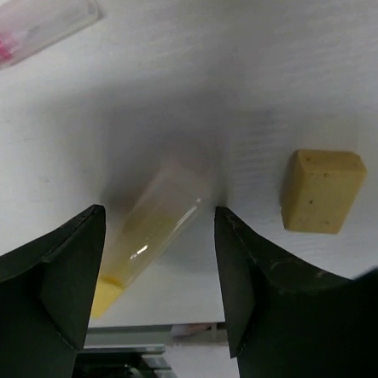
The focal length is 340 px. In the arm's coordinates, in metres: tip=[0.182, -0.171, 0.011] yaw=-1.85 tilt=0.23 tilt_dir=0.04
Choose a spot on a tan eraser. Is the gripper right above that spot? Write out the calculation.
Tan eraser: pixel (323, 191)
Where the gripper would land: (157, 214)
Offset right in the image ≈ 0.063 m
Offset up in the image ≈ 0.026 m
Image right, in the arm's axes = (cos(yaw), sin(yaw)) = (cos(-1.85), sin(-1.85)) = (-0.276, -0.961)
Image up, in the arm's axes = (-sin(yaw), cos(yaw)) = (0.961, -0.276)
Move = offset right × image right + offset up × image up = 0.063 × (-0.276, -0.961) + 0.026 × (0.961, -0.276) = (0.008, -0.068) m
Target = tip + move = (0.182, -0.171) + (0.008, -0.068) = (0.190, -0.239) m
Length of the move = √(0.008² + (-0.068)²) = 0.068 m
Lined up (within 0.02 m)? 0.068 ≥ 0.02, so no
